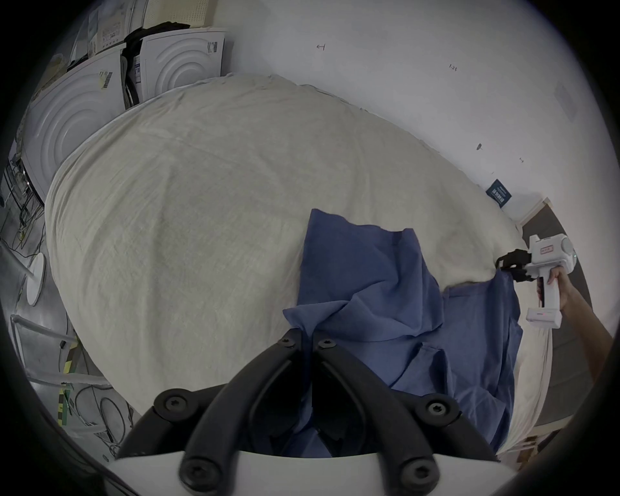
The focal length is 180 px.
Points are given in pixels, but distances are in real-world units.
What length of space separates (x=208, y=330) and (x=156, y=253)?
99 millimetres

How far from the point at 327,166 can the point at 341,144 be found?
109 mm

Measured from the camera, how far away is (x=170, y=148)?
0.23 metres

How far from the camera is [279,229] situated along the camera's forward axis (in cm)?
19.8

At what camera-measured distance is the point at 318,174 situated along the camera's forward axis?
262 millimetres

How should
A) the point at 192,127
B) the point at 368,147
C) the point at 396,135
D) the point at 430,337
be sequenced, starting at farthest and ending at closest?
1. the point at 396,135
2. the point at 368,147
3. the point at 192,127
4. the point at 430,337

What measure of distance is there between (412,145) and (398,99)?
0.39 meters

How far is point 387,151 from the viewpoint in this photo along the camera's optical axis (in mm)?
398

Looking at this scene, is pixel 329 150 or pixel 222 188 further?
pixel 329 150

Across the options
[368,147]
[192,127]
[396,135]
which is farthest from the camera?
[396,135]

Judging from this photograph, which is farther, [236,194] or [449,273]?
[449,273]

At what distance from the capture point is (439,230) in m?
0.28

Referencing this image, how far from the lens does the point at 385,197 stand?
0.28 metres

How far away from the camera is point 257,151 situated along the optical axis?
26.2cm

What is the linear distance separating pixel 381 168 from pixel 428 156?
40.7 centimetres

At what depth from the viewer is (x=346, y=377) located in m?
0.06

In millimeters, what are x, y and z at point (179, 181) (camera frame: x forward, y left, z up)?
(198, 177, 92)

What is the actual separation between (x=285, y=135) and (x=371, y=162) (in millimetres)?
178

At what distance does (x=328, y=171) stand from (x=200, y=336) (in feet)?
0.90

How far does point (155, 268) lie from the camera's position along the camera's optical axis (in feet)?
0.46

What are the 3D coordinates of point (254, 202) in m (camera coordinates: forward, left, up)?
(0.208, 0.067, 0.055)

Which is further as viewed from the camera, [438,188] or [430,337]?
[438,188]

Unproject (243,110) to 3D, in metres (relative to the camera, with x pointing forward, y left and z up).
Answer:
(0.347, 0.162, 0.339)
